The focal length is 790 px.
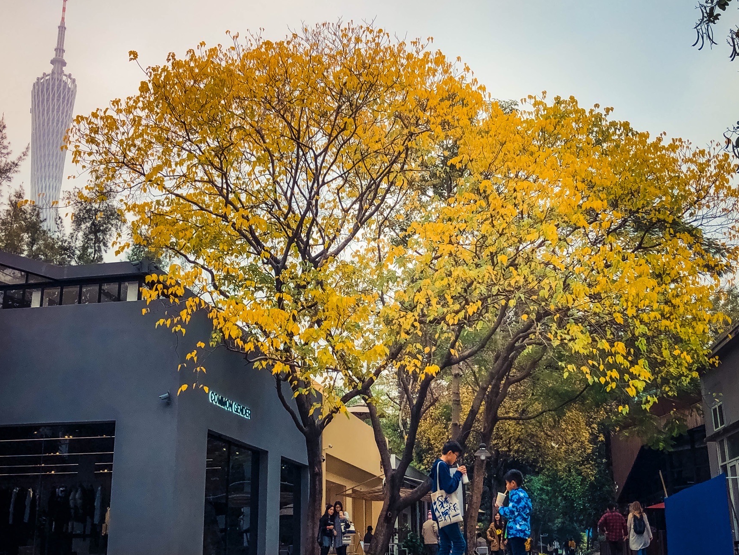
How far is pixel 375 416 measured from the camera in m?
20.6

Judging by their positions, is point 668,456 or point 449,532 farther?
point 668,456

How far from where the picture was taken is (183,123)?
15.4 metres

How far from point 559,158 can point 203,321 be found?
28.0ft

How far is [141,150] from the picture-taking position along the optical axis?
52.1 feet

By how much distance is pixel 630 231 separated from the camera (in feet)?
61.2

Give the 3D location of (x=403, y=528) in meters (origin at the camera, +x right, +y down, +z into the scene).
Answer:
(1.44, 10.50, 32.83)

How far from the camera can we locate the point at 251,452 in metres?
20.0

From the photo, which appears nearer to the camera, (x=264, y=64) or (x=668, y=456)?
(x=264, y=64)

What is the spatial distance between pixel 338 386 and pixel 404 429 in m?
18.2

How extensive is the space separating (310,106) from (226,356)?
6.30 m

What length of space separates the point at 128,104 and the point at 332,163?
4.22 meters

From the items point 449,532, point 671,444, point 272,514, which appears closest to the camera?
point 449,532

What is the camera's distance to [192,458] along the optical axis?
52.1 ft

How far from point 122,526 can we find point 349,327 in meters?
5.81

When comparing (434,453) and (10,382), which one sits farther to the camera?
(434,453)

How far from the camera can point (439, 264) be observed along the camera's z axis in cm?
1498

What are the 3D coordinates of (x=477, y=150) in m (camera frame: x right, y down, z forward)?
(2.16, -2.52, 15.75)

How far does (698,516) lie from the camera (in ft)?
48.0

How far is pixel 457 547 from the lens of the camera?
27.9 feet

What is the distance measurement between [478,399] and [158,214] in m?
9.57

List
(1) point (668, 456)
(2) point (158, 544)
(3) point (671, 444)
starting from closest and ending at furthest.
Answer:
(2) point (158, 544)
(3) point (671, 444)
(1) point (668, 456)

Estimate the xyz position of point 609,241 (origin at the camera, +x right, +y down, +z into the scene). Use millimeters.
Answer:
(4745, -718, 15686)
